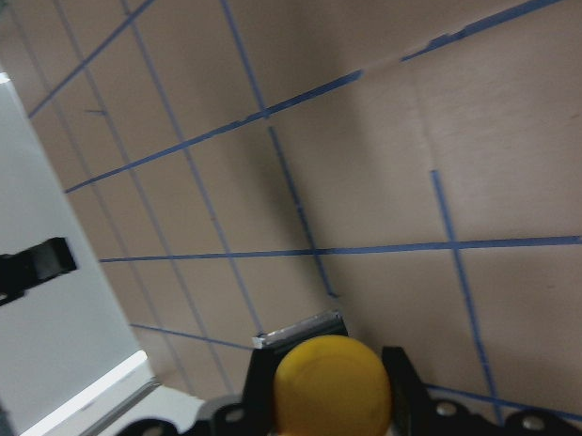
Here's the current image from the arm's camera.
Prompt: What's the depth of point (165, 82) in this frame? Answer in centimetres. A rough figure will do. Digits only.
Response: 80

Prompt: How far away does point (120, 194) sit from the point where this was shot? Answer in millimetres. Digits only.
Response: 1109

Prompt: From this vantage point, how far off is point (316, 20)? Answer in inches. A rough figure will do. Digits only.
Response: 21

